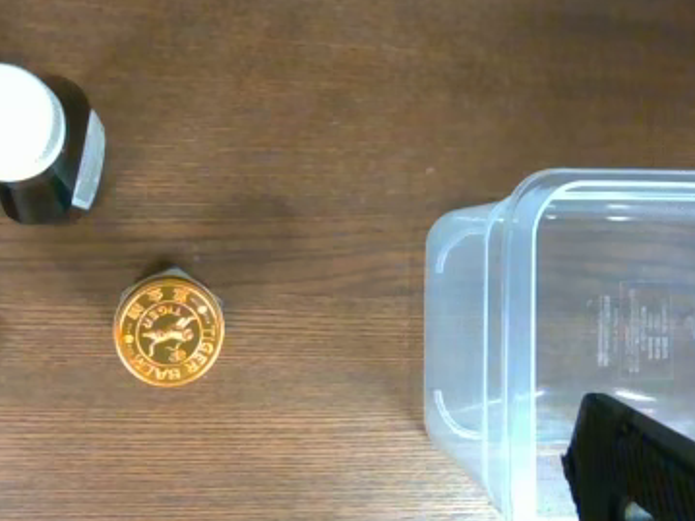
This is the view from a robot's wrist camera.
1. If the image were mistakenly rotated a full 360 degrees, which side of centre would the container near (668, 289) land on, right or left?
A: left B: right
B
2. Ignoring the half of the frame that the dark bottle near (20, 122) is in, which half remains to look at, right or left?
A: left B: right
B
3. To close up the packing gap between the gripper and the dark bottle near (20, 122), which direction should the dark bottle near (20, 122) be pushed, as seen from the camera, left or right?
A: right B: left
A
